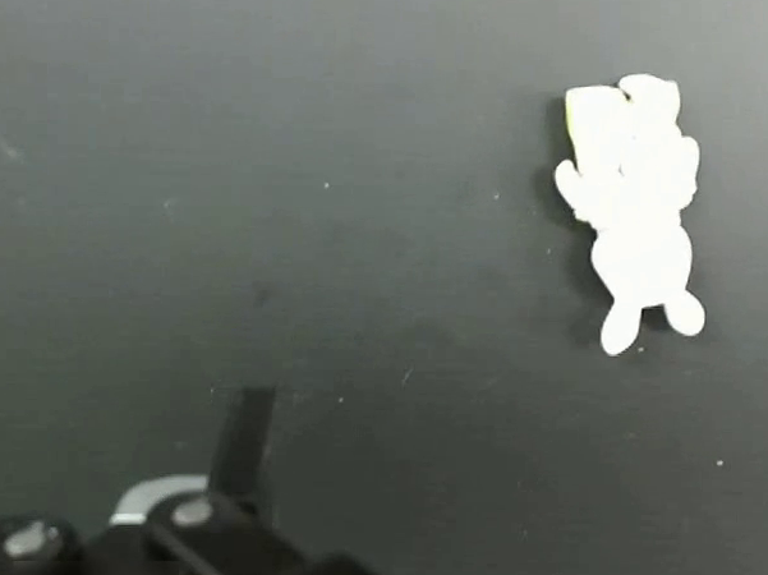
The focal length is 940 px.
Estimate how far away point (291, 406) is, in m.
0.391
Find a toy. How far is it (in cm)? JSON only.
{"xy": [638, 211], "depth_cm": 32.6}
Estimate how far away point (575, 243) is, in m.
0.358
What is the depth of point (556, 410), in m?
0.376
